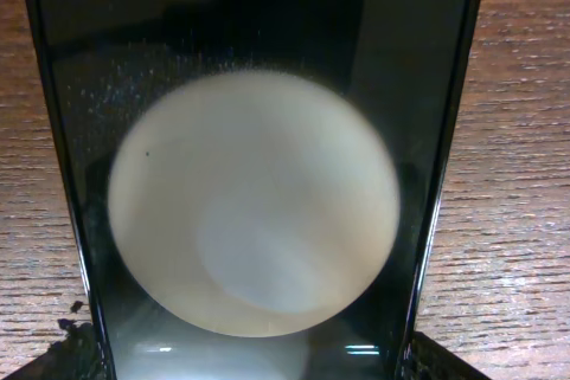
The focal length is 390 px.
Is the phone at pixel (377, 49) left or right of the gripper, and by how much? A rough figure will do. -> right 0.02 m
In camera terms, does the TCP go up or down to point at the phone at pixel (377, 49)? -> up
